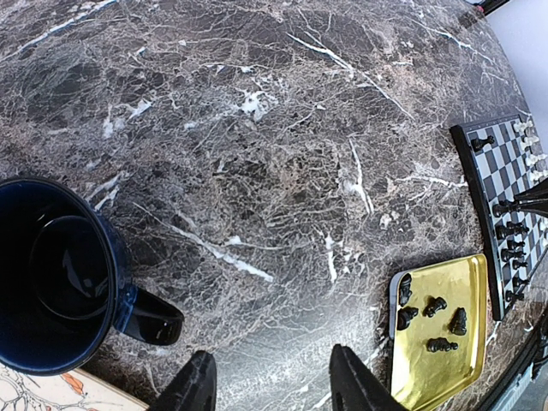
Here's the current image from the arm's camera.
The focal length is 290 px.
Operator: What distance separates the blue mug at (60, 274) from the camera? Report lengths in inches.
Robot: 6.5 inches.
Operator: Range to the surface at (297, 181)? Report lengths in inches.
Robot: 9.3 inches.
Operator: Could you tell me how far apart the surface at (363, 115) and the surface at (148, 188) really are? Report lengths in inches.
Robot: 8.3 inches.
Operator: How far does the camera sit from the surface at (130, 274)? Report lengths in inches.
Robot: 6.8 inches.
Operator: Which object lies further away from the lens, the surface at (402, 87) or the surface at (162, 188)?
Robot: The surface at (402, 87).
